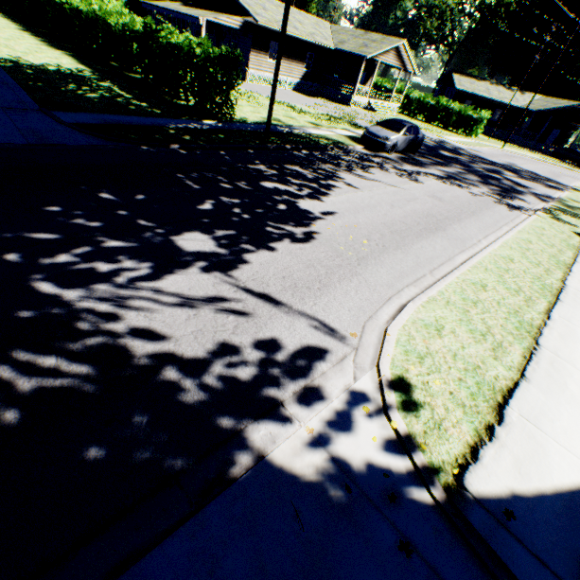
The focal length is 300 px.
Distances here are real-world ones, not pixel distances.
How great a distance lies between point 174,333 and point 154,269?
150cm

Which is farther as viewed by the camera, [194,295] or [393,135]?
[393,135]

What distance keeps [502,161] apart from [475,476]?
104ft

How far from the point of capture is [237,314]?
4725 millimetres

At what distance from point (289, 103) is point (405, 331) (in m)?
23.7

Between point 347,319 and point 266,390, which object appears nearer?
point 266,390

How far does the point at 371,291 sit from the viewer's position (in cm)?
611

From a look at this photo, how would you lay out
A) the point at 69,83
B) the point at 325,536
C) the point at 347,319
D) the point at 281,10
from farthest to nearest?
the point at 281,10, the point at 69,83, the point at 347,319, the point at 325,536

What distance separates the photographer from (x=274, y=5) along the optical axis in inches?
1170

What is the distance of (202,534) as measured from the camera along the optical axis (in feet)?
8.49

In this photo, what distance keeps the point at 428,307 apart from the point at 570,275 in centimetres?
641

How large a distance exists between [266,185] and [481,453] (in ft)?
26.9

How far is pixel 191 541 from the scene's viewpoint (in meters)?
2.54

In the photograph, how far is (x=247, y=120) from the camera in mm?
15845

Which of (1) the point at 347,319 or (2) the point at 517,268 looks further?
(2) the point at 517,268

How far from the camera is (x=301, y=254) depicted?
661cm

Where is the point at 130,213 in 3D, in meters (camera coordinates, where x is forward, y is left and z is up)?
(6.30, 3.31, 1.59)

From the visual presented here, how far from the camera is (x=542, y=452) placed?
391 cm

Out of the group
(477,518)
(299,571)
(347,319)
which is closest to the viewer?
(299,571)

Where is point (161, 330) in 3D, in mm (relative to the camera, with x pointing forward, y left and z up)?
(4158, 1759, -557)

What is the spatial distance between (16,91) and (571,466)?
17770 millimetres

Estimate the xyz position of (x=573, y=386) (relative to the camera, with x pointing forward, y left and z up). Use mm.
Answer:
(5075, -4800, -1631)

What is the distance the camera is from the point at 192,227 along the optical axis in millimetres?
6410
